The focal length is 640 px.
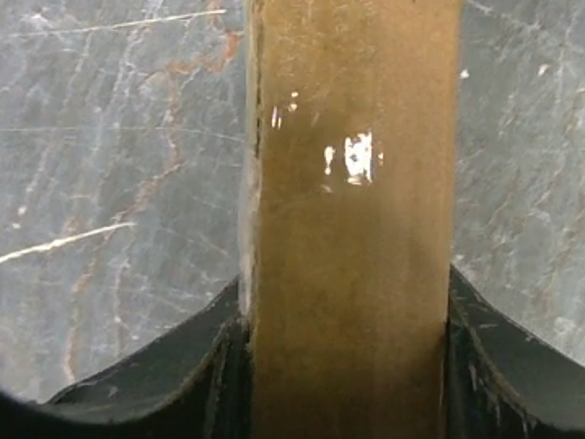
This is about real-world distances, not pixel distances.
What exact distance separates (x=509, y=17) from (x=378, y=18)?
136 millimetres

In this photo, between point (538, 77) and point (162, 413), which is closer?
point (162, 413)

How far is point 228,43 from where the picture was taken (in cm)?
23.9

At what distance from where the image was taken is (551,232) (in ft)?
0.691

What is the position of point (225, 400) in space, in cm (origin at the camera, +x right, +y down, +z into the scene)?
(-0.9, 2.4, 8.7)

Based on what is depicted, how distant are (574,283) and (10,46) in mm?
236

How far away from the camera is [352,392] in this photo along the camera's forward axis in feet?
0.325

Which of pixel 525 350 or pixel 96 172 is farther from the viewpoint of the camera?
pixel 96 172

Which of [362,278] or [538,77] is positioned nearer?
[362,278]

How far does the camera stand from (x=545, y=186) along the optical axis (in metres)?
0.210

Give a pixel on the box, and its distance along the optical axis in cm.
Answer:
(351, 157), 9.5 cm

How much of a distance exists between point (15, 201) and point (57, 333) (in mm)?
57

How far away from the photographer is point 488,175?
0.707 ft

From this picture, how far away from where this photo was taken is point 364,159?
9.5 cm

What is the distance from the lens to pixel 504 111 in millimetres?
212

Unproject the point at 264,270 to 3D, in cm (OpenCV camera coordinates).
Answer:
(-0.4, 0.8, 9.7)

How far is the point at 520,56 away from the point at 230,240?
0.409 feet

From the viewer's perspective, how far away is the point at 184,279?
0.253 m
